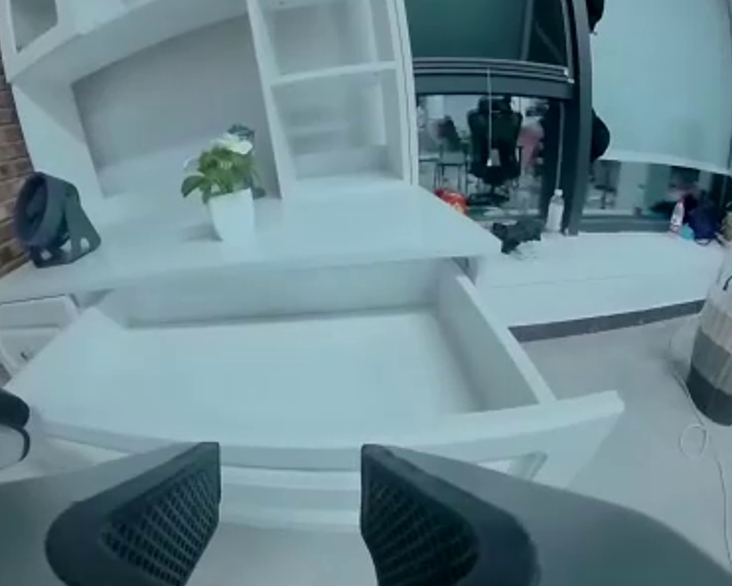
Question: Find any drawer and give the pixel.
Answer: (267, 367)

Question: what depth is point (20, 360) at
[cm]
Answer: 34.2

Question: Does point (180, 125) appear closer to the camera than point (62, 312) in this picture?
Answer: No

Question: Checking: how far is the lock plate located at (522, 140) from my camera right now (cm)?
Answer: Can't see any lock plate

